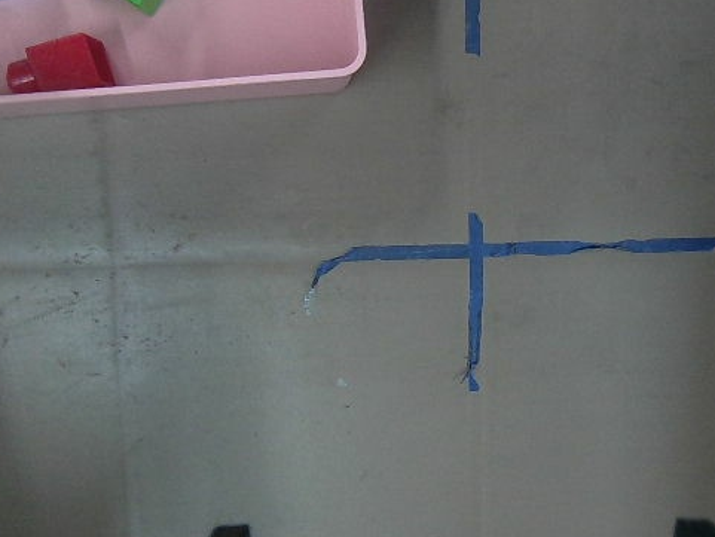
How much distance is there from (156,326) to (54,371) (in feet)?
0.254

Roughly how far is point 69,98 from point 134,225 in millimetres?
114

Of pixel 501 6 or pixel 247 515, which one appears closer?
pixel 501 6

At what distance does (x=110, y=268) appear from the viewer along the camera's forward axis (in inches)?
19.21

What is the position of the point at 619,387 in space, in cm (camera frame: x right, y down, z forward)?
(19.2, 8.7, 49.4)

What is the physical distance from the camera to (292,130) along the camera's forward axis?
0.479m

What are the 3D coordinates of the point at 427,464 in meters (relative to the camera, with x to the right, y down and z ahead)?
(0.051, 0.144, 0.500)

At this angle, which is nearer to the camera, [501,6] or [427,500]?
[501,6]

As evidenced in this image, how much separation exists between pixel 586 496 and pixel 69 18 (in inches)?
19.33

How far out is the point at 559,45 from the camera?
1.551 feet

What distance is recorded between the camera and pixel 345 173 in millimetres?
481

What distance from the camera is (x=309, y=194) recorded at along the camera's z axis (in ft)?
1.583

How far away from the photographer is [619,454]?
499 millimetres

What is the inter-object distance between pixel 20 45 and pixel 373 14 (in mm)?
233

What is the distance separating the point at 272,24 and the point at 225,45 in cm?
3.5

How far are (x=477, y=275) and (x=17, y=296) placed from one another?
31.8cm

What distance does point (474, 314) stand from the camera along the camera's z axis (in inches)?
19.29

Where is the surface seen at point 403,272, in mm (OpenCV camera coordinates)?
(33, 3, 487)

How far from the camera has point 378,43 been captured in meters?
0.473

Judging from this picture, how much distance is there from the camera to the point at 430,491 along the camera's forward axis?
1.645 feet
